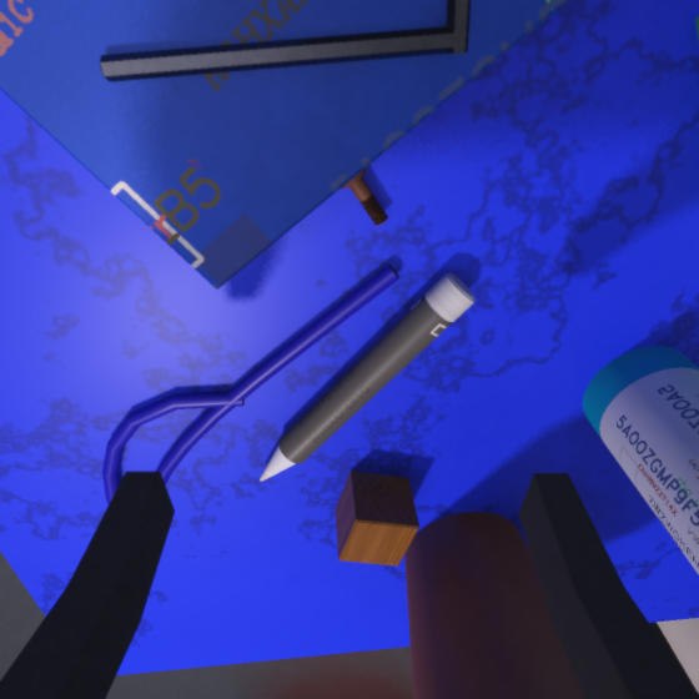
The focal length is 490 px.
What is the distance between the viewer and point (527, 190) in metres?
0.158

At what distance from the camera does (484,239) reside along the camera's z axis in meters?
0.166

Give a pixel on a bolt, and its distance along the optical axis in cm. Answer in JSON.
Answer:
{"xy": [367, 199], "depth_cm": 14.9}

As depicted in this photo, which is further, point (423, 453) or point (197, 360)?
point (423, 453)

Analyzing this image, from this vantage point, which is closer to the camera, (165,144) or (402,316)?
(165,144)

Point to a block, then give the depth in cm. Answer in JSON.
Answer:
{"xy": [375, 518], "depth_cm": 20.3}

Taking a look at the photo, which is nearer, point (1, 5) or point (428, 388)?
point (1, 5)

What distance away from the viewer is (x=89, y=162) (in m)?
0.102

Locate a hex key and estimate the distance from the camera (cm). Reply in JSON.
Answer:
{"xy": [293, 51], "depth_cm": 9.1}

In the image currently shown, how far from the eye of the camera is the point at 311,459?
0.217 metres

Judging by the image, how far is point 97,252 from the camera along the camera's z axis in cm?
15.8

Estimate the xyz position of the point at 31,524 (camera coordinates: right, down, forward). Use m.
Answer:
(-0.145, 0.080, 0.225)

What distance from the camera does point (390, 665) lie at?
6.779 ft

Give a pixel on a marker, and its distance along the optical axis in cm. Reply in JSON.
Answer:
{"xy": [372, 372], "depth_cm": 17.7}

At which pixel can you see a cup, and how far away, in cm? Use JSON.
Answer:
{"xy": [481, 614], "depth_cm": 19.9}

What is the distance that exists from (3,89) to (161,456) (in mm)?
149

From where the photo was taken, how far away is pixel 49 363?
17.9 centimetres

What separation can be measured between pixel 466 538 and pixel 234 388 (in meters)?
0.131

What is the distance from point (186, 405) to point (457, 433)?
0.113 m

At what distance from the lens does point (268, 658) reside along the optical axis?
0.311m

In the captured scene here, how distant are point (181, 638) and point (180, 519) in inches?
4.25

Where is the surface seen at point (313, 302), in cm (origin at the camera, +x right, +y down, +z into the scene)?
(-1.3, -1.6, 17.4)
